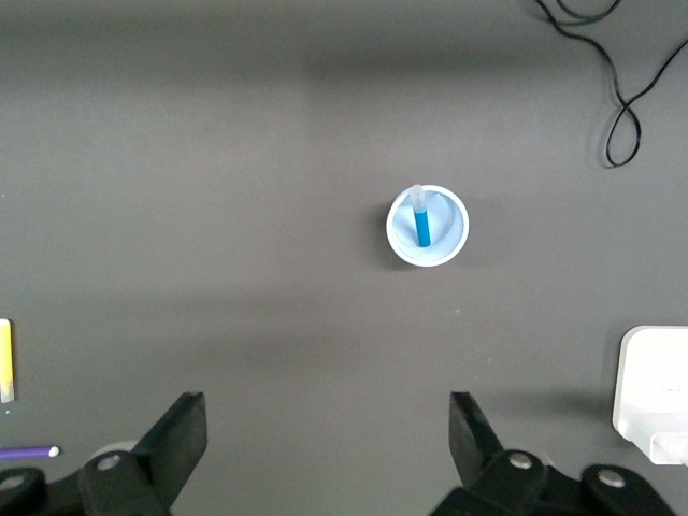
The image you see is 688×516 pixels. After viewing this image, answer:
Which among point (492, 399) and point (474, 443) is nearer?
point (474, 443)

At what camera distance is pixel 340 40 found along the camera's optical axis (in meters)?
0.525

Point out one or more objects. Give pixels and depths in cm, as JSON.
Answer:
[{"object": "blue marker", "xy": [421, 220], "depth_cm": 49.6}, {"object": "blue cup", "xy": [452, 245], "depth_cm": 48.7}]

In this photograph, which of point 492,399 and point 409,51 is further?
point 492,399

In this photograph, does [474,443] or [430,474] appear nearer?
[474,443]

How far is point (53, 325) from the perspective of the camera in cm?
62.2

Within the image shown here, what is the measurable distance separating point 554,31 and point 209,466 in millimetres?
783

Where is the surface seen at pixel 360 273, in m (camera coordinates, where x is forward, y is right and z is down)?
(0.579, 0.019, 0.020)

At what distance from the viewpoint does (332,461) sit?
0.636 m

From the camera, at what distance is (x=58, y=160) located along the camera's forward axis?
57.4cm

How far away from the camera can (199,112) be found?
55.1cm

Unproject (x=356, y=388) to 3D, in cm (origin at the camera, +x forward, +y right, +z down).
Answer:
(61.2, 1.4, 19.0)

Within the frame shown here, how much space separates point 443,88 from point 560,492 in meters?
0.514

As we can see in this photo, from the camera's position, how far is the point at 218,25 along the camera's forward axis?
1.738ft

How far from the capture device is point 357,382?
610mm

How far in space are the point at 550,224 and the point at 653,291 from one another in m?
0.171

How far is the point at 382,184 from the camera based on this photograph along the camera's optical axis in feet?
1.820

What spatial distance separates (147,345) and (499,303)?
51.5 centimetres
